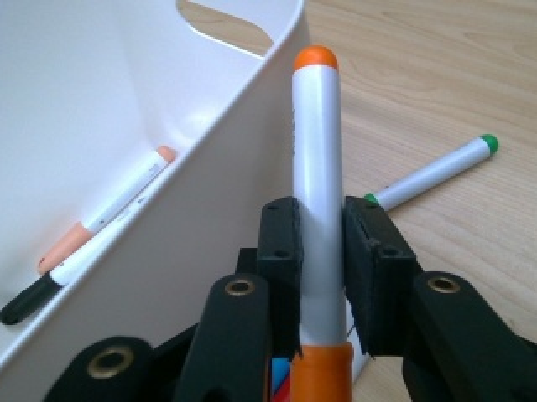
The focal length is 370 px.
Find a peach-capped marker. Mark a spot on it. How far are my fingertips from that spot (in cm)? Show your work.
Where the fingertips would meet: pixel (316, 222), depth ≈ 11.2 cm
Peach-capped marker: pixel (89, 226), depth ≈ 27.4 cm
Forward = object depth − fingertip depth = 27.4 − 11.2 = 16.2 cm
Right of the fingertips ≈ -15.8 cm
Down from the fingertips ≈ 1.3 cm
Straight-line distance = √(forward² + right² + down²) = √(16.2² + (-15.8)² + 1.3²) = 22.7 cm
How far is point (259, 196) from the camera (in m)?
0.16
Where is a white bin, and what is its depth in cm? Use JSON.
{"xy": [78, 82], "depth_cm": 24.5}
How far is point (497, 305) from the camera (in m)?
0.20
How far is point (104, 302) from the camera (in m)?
0.11
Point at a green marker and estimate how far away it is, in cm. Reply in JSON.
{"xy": [480, 148], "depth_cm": 23.2}
